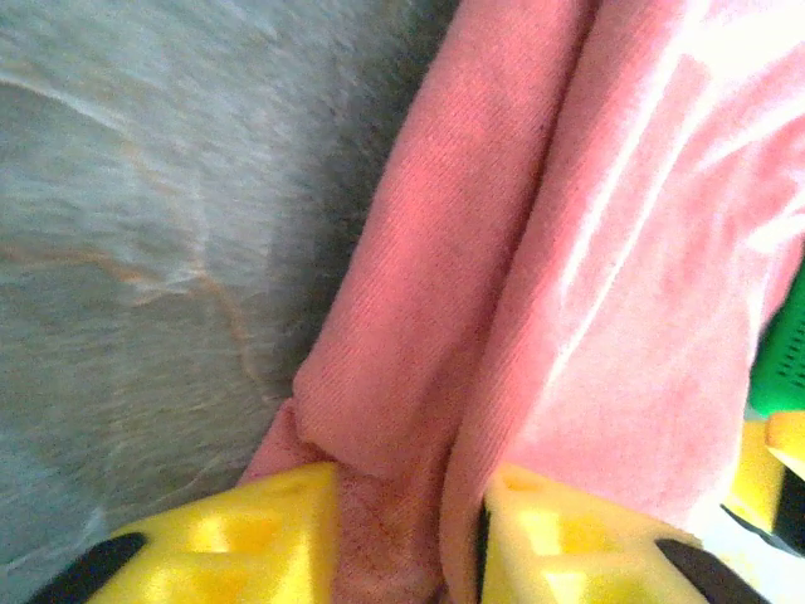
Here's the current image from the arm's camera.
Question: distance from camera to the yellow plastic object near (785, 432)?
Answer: 18.8 centimeters

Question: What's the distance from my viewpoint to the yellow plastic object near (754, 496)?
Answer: 24.8 centimeters

